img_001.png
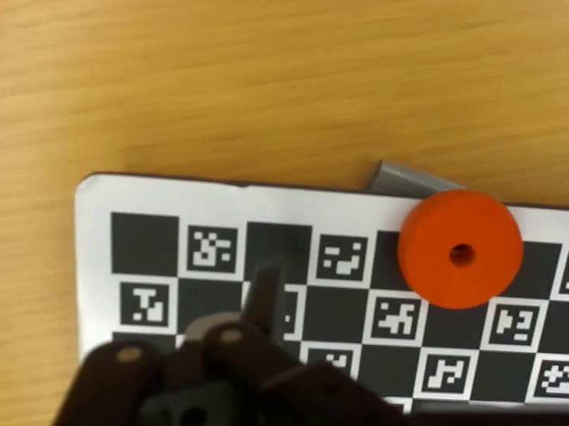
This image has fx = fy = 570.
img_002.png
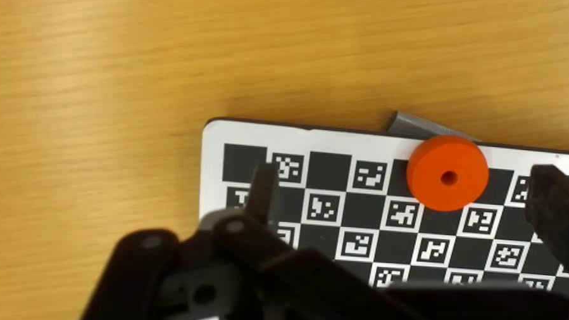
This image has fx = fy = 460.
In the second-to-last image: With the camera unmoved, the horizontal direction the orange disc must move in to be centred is left.
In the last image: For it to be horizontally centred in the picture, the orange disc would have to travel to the left.
